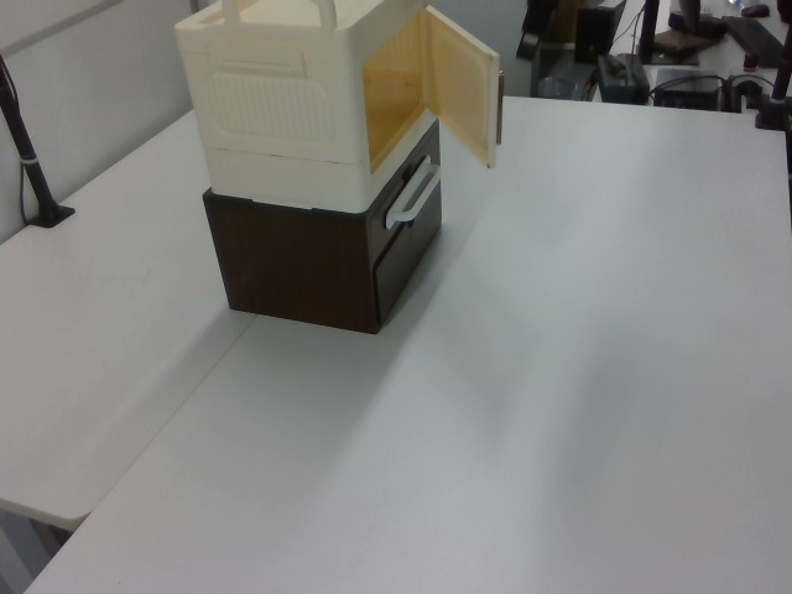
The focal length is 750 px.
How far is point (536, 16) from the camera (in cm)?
96.7
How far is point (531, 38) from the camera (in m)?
0.889
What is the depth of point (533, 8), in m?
0.843
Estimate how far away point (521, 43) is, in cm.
90.0
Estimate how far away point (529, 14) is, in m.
0.849
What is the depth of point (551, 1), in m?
0.834
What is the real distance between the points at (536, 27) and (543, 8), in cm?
2.4
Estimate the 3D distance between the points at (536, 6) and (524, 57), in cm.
7.8
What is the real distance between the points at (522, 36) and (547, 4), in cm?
6.1
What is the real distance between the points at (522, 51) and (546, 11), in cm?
6.4
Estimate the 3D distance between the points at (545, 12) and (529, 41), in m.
0.049
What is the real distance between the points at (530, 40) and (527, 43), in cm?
0.5
